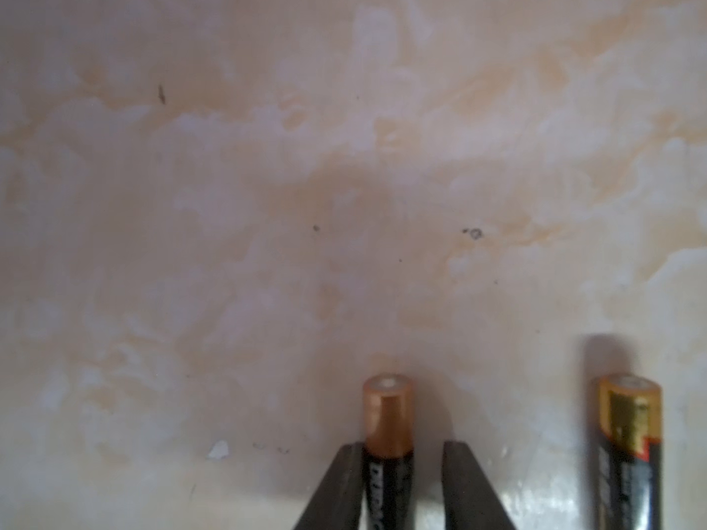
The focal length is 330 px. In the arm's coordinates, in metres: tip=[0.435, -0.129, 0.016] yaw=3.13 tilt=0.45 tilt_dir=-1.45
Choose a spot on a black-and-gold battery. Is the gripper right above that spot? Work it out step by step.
Black-and-gold battery: at (629, 394)
Spot straight below the gripper: (399, 461)
Error right in the picture ≈ 0.058 m
Error up in the picture ≈ 0.023 m
Picture right, in the arm's axes = (cos(yaw), sin(yaw)) = (cos(3.13), sin(3.13)) = (-1.000, 0.012)
Picture up, in the arm's axes = (-sin(yaw), cos(yaw)) = (-0.012, -1.000)
Move = error right · picture right + error up · picture up = 0.058 · (-1.000, 0.012) + 0.023 · (-0.012, -1.000) = (-0.058, -0.022) m
Target = tip + move = (0.435, -0.129) + (-0.058, -0.022) = (0.377, -0.151) m
Distance to move = √((-0.058)² + (-0.022)²) = 0.062 m
Lined up (within 0.02 m)? 0.062 ≥ 0.02, so no
